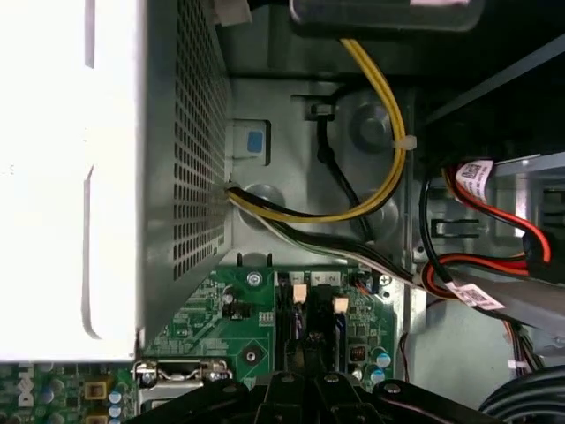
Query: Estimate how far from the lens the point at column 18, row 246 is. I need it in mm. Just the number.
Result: 50
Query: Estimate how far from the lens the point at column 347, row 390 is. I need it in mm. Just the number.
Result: 101
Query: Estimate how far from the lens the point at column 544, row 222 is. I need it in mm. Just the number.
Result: 207
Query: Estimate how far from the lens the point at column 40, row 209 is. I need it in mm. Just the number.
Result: 50
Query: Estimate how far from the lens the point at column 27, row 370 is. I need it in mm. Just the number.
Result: 187
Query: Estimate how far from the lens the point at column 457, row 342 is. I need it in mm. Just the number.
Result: 216
